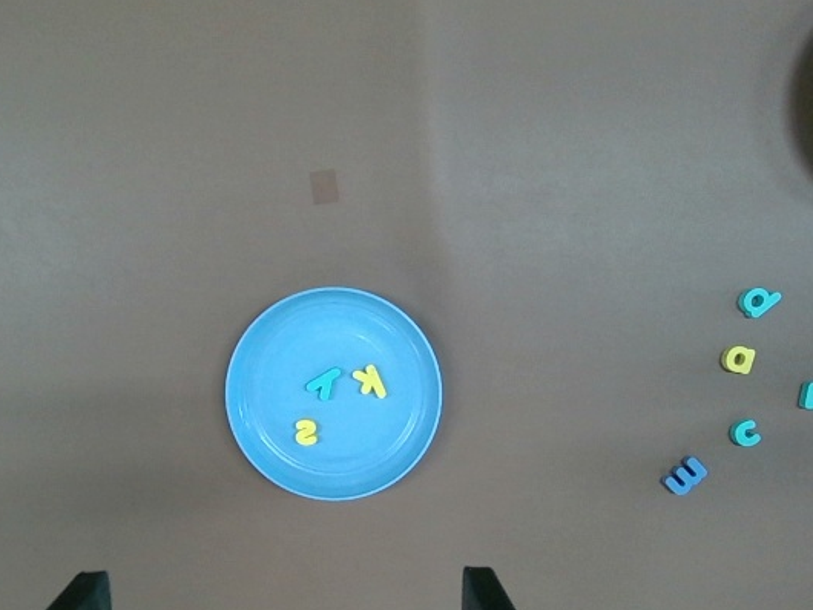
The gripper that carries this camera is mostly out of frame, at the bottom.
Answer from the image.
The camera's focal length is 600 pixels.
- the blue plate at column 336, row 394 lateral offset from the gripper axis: 0.7 inches to the right
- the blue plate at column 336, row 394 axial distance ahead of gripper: 15.7 inches
